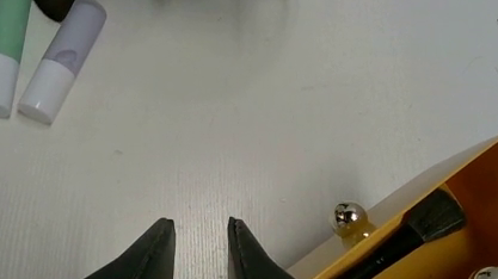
Robot self-check: advance 200 millimeters in gripper direction; still short of the black brush @ <438, 216>?
No
Give me the side offset to the black brush @ <438, 216>, measured from the fingertips.
My estimate is 156 millimeters right.
